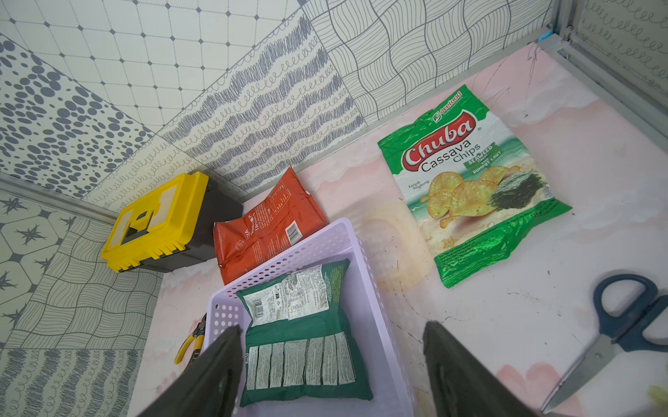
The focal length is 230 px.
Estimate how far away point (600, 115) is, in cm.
32.9
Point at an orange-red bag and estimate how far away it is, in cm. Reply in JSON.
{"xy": [251, 238], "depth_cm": 57.5}
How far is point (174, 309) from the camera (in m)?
0.664
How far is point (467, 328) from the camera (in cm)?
30.9
